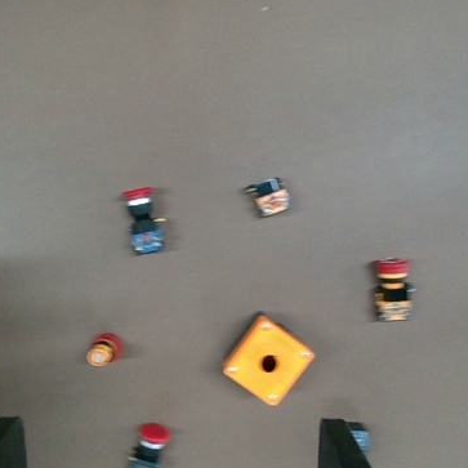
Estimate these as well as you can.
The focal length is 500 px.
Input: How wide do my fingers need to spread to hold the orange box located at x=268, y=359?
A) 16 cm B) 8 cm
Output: B
